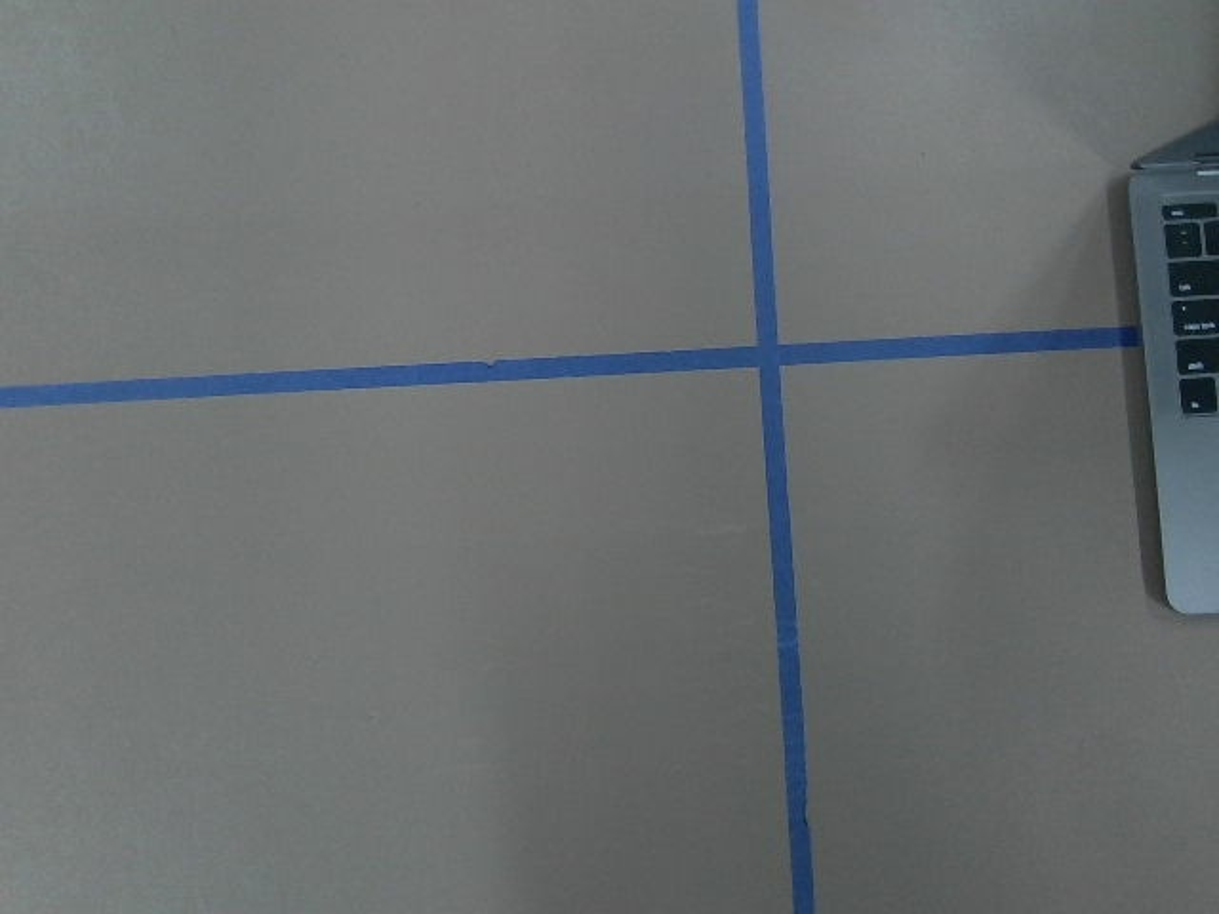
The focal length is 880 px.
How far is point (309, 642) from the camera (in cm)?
41.6
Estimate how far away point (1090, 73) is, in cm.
43.0
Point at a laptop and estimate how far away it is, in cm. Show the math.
Position in the image: (1174, 181)
Opposite edges: (1174, 141), (1174, 608)
Apparent size = 608 - 141 = 467 px
Real size ~ 21.4 cm
Distance = focal length * real size / apparent size = 880 * 21.4 / 467 = 40.3 cm
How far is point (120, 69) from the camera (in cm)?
42.8
